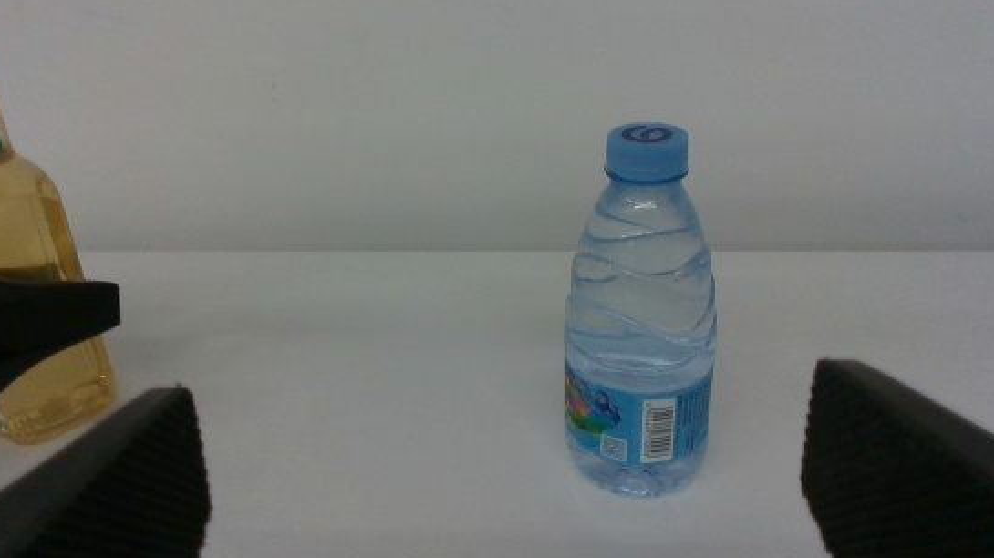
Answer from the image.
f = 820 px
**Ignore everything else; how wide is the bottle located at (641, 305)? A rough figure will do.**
6 cm

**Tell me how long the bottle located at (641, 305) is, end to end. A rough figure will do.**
16 cm

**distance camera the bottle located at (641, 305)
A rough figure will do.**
33 cm

